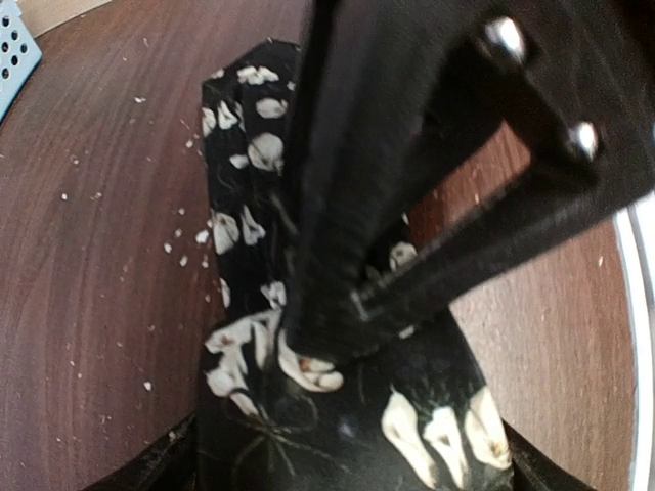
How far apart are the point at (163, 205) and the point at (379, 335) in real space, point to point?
Around 0.113 meters.
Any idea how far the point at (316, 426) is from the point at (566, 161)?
Around 0.070 meters.
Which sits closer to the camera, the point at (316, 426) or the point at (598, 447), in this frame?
The point at (316, 426).
